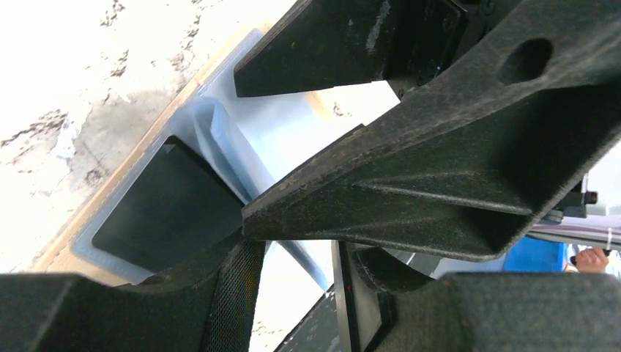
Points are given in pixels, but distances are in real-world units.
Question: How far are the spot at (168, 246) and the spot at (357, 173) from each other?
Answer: 105 millimeters

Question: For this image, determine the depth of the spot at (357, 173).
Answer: 82 millimeters

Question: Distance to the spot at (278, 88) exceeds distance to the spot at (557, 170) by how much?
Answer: 79 millimeters

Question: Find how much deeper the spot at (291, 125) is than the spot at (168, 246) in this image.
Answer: 55 millimeters

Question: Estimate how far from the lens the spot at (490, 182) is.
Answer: 89 millimeters

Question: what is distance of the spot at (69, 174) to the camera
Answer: 119 millimeters

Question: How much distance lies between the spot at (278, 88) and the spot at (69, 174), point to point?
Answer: 93 millimeters

